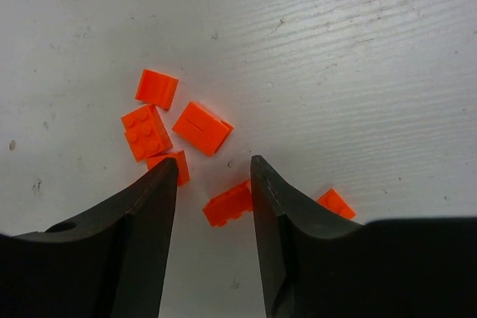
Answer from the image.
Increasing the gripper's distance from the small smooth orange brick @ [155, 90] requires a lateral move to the right.
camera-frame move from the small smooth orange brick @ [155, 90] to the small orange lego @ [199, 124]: 0.022 metres right, 0.017 metres down and 0.013 metres back
